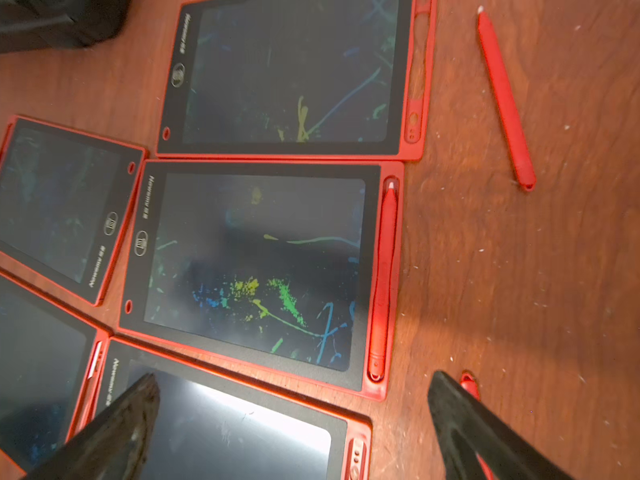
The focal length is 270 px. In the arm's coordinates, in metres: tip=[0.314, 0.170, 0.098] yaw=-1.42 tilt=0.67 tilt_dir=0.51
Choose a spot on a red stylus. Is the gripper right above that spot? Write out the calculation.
Red stylus: at (381, 302)
Going straight down, the gripper lands at: (334, 341)
Error right in the image ≈ 0.031 m
Error up in the image ≈ 0.025 m
Image right, in the arm's axes = (cos(yaw), sin(yaw)) = (cos(-1.42), sin(-1.42)) = (0.150, -0.989)
Image up, in the arm's axes = (-sin(yaw), cos(yaw)) = (0.989, 0.150)
Move = error right · image right + error up · image up = 0.031 · (0.150, -0.989) + 0.025 · (0.989, 0.150) = (0.029, -0.027) m
Goal = tip + move = (0.314, 0.170) + (0.029, -0.027) = (0.343, 0.143) m
Distance to move = √(0.029² + (-0.027)²) = 0.040 m
Lined up (within 0.02 m)? 0.040 ≥ 0.02, so no
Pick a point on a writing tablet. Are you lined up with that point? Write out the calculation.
Writing tablet: at (64, 181)
Going straight down, the gripper lands at: (334, 341)
Error right in the image ≈ -0.268 m
Error up in the image ≈ 0.127 m
Image right, in the arm's axes = (cos(yaw), sin(yaw)) = (cos(-1.42), sin(-1.42)) = (0.150, -0.989)
Image up, in the arm's axes = (-sin(yaw), cos(yaw)) = (0.989, 0.150)
Move = error right · image right + error up · image up = -0.268 · (0.150, -0.989) + 0.127 · (0.989, 0.150) = (0.085, 0.284) m
Goal = tip + move = (0.314, 0.170) + (0.085, 0.284) = (0.399, 0.454) m
Distance to move = √(0.085² + 0.284²) = 0.296 m
Lined up (within 0.02 m)? 0.296 ≥ 0.02, so no
